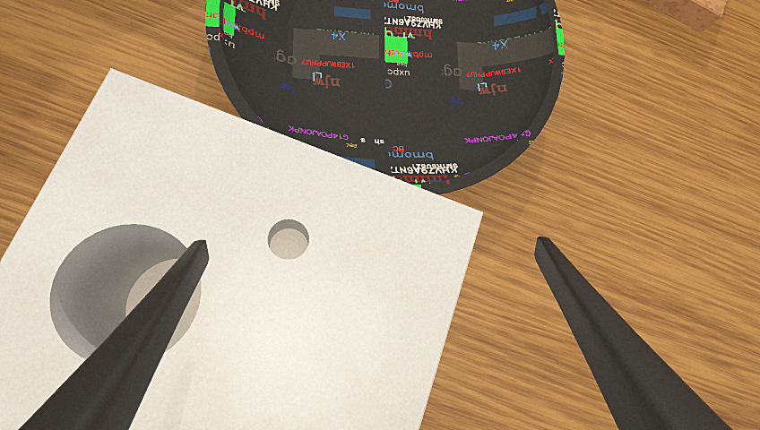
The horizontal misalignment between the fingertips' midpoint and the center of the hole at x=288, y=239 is 19 millimetres.
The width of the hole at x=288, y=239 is 10 millimetres.
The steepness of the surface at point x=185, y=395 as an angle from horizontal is 0°.
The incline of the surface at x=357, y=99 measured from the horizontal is 0°.
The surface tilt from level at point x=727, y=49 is 0°.
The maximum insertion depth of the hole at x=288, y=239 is 11 millimetres.
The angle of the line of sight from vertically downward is 17°.
